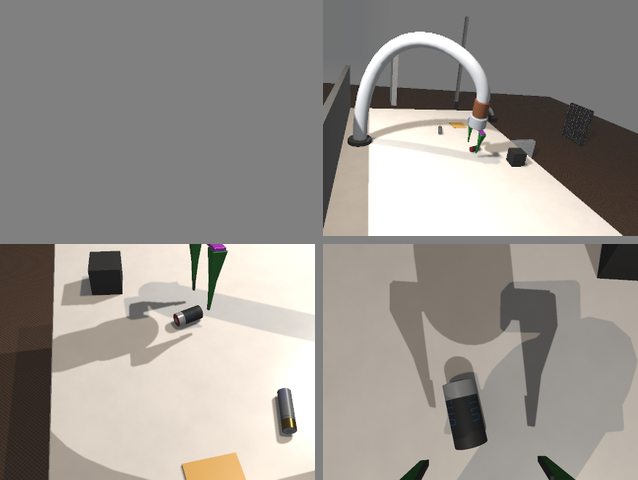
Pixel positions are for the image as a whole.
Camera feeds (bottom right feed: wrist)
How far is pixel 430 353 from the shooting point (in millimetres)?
191

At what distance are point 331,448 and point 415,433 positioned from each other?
93mm

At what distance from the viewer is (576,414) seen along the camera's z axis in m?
0.158

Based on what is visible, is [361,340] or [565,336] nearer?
[565,336]

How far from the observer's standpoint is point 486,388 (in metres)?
0.176

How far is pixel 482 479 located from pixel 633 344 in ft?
0.519

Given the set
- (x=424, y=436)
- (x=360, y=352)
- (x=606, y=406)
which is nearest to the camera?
(x=606, y=406)

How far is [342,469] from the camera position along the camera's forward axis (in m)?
0.200

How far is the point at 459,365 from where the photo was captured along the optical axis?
7.23 inches

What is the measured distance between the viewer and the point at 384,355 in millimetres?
202

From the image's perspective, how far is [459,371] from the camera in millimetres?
183

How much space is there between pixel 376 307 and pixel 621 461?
251 mm

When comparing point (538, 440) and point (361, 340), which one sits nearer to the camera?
point (538, 440)

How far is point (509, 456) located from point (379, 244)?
0.242m

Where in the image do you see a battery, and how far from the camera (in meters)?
(464,414), 0.152 meters

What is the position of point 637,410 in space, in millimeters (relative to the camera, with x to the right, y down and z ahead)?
(114, 36, 150)

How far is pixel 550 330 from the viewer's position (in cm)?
16.9

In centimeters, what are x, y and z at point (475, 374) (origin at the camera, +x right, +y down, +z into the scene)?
(-0.5, 1.0, 18.0)
